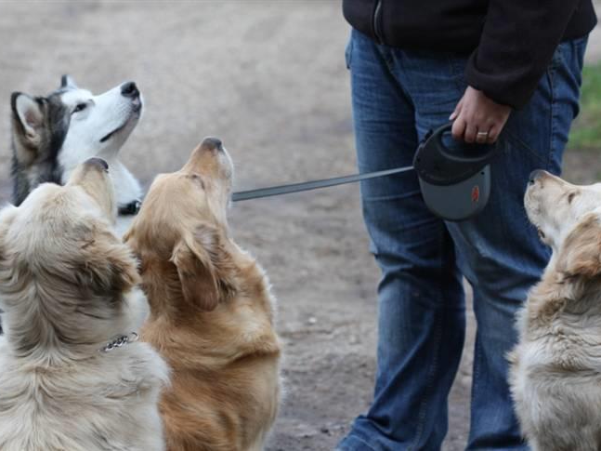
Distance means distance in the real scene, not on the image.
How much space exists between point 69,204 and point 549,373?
2014 millimetres

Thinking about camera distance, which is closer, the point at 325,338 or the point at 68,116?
the point at 68,116

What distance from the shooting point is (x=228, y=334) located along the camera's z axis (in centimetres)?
817

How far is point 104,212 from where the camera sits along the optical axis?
7.55 meters

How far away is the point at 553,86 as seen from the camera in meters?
7.96

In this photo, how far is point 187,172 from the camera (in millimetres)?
8612

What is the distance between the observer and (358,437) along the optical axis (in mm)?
9382

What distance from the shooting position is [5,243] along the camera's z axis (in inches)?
273

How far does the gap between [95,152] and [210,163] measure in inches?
84.5

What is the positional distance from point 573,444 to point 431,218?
1402 mm

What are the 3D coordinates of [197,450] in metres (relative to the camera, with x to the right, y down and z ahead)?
(-0.38, 0.82, 7.76)

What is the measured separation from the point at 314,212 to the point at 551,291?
9.62 metres

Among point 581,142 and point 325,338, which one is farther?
point 581,142

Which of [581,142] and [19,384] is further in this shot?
[581,142]

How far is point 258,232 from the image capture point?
16.5 meters

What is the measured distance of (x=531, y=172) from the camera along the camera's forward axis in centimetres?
818

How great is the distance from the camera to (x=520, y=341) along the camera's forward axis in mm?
8324

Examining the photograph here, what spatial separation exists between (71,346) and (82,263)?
0.33m

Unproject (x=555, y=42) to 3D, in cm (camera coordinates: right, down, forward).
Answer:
(90, -64, 750)

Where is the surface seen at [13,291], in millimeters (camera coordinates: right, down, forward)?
(-936, 215, 6950)

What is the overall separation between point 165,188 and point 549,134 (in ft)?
4.93

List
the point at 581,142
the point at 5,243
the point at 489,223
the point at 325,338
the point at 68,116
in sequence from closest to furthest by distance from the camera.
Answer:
the point at 5,243, the point at 489,223, the point at 68,116, the point at 325,338, the point at 581,142

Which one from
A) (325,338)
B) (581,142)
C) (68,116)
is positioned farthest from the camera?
(581,142)
